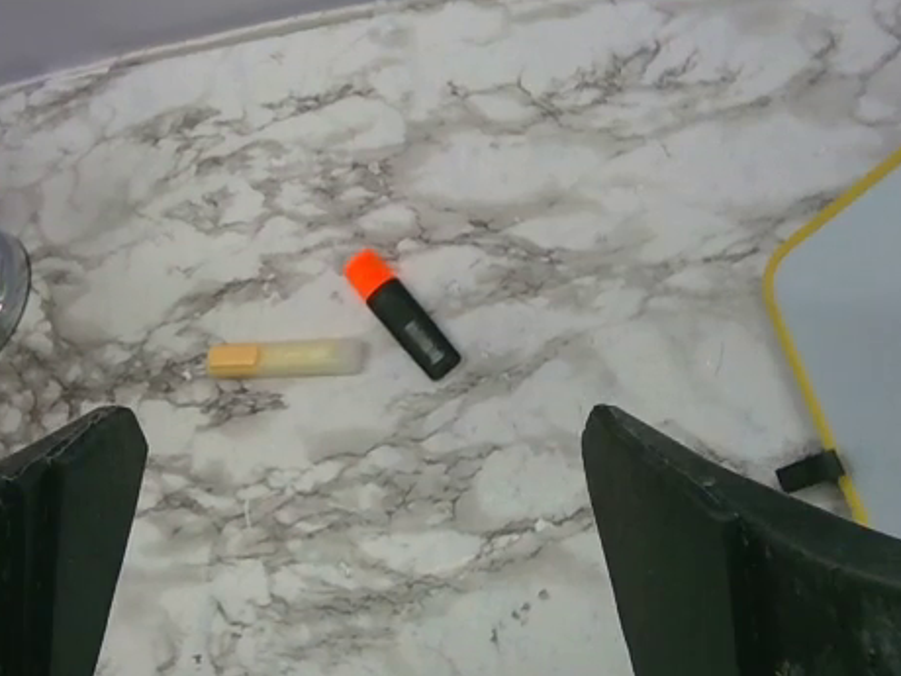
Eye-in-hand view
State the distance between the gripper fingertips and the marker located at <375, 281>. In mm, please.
369 mm.
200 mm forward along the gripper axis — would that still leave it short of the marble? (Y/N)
N.
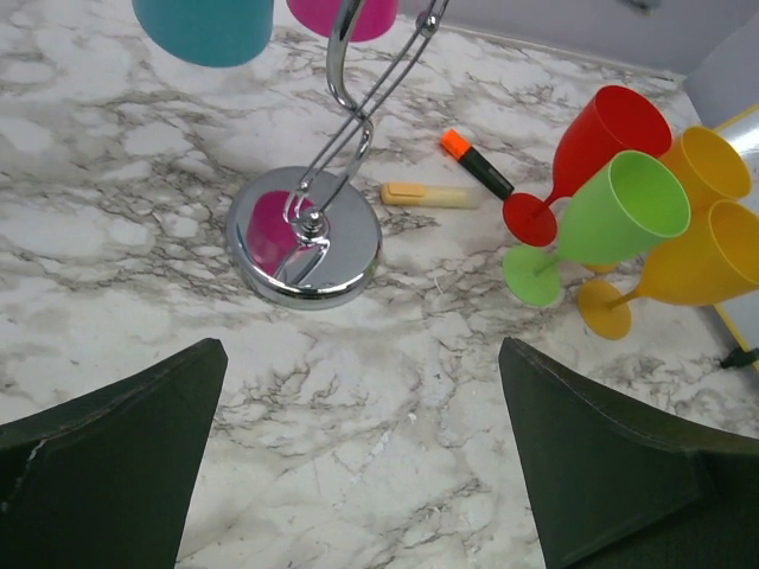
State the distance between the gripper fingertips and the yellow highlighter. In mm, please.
358 mm.
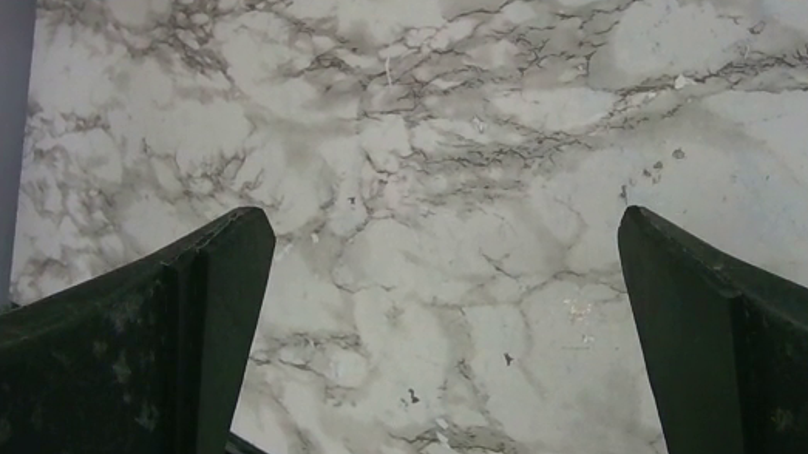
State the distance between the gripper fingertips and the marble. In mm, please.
244 mm.
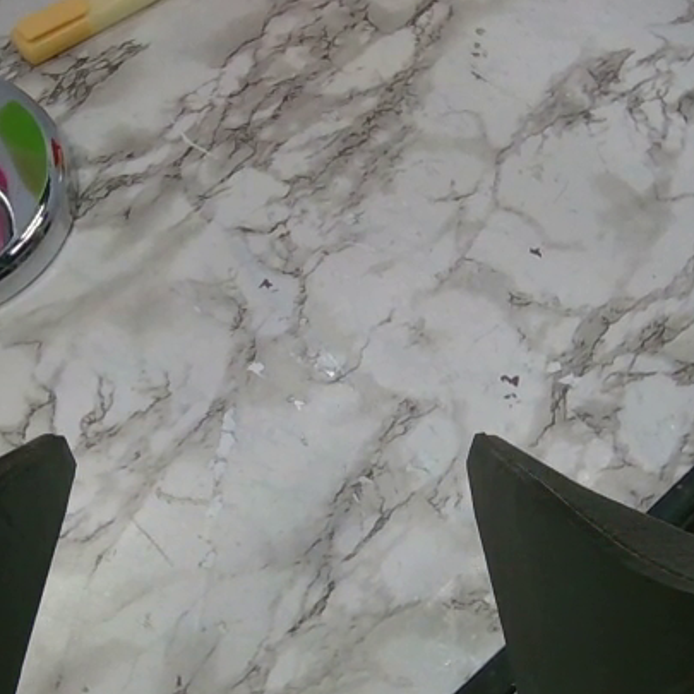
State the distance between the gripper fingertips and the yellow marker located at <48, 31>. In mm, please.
335 mm.
